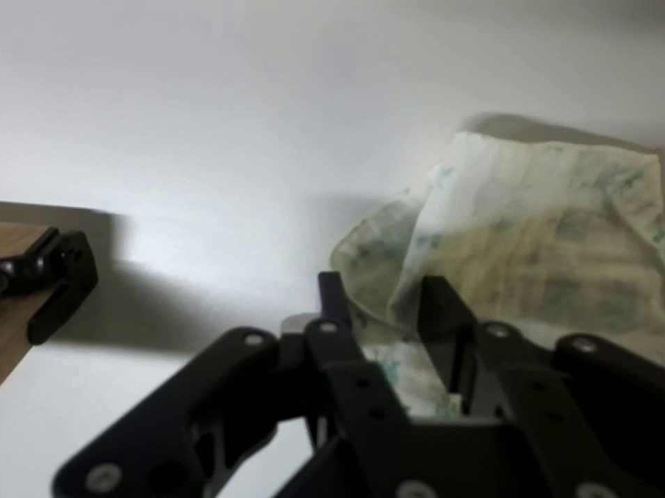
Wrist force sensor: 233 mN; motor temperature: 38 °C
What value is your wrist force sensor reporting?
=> 233 mN
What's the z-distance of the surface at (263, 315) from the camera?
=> 201mm
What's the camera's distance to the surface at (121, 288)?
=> 200mm
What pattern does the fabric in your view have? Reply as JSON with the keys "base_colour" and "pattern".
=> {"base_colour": "off-white", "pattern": "faded green patches"}
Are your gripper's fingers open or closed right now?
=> The gripper's fingers are open, with a gap between them.
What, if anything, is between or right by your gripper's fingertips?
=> A crumpled piece of cloth is at the fingertips.
